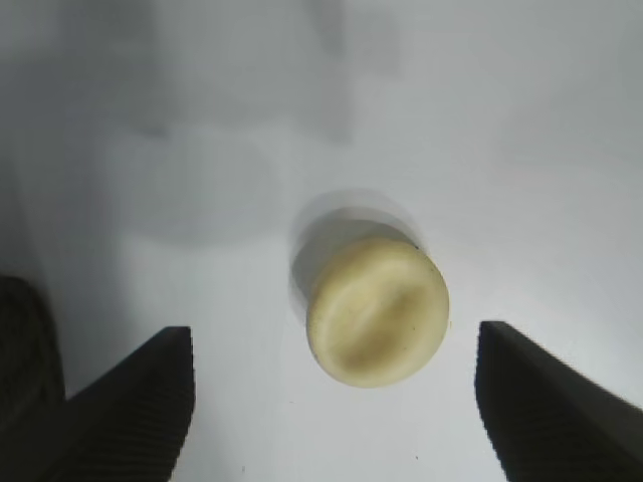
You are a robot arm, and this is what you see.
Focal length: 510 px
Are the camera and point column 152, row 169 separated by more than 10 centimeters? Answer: Yes
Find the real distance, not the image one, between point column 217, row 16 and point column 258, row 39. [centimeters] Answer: ~2.0 centimeters
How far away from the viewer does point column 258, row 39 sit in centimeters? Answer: ~22.5 centimeters
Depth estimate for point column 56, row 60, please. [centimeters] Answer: ~23.5 centimeters
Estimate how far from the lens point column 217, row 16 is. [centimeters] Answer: ~22.6 centimeters
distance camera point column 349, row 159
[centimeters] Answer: ~23.0 centimeters
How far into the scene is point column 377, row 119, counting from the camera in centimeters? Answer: ~22.7 centimeters
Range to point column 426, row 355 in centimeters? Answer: ~21.5 centimeters
